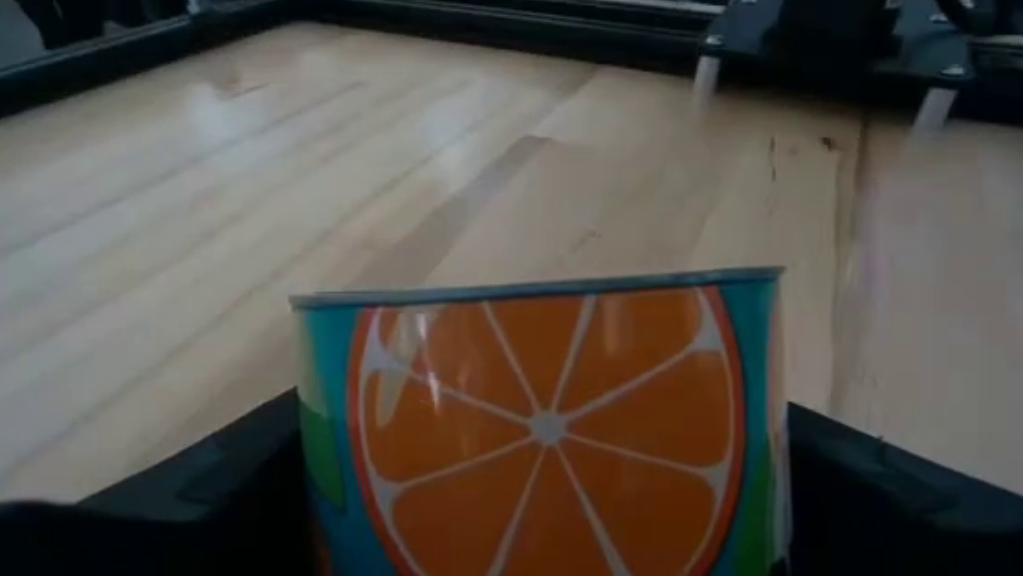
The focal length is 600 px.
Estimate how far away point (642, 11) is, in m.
0.39
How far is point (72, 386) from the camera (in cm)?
16.0
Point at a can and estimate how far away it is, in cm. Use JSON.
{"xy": [545, 420], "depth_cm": 5.8}
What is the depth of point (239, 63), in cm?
38.8
